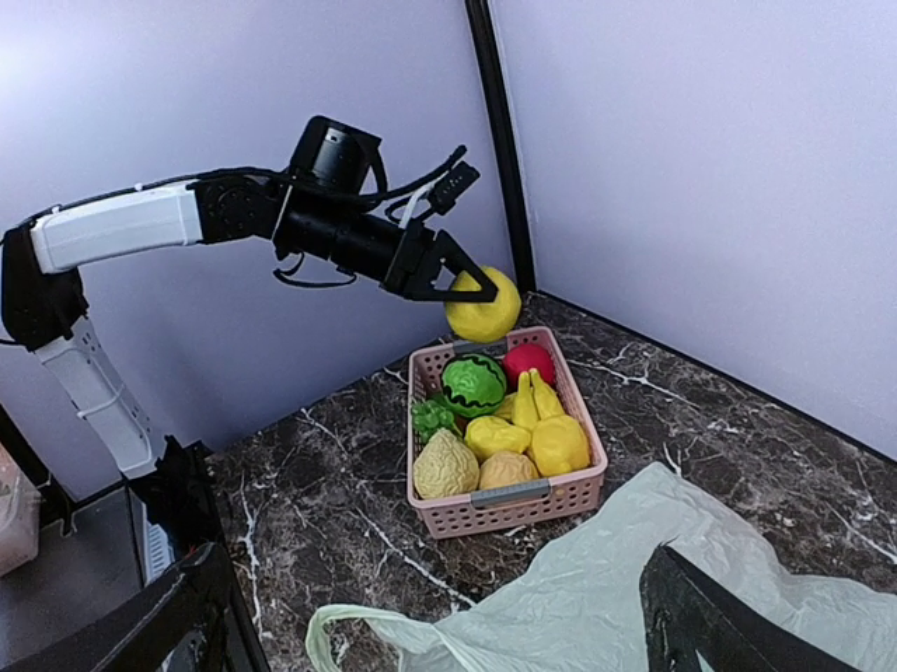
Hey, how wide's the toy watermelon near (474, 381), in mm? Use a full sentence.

A grasp on the toy watermelon near (474, 381) requires a jaw opening of about 77 millimeters.

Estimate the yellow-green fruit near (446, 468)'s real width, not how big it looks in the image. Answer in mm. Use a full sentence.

Measured across, the yellow-green fruit near (446, 468) comes to 66 millimeters.

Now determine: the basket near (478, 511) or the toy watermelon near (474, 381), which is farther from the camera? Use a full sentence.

Measured from the camera, the farther of the basket near (478, 511) and the toy watermelon near (474, 381) is the toy watermelon.

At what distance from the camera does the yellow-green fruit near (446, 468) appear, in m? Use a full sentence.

Along the camera's viewing axis, the yellow-green fruit near (446, 468) is 0.472 meters out.

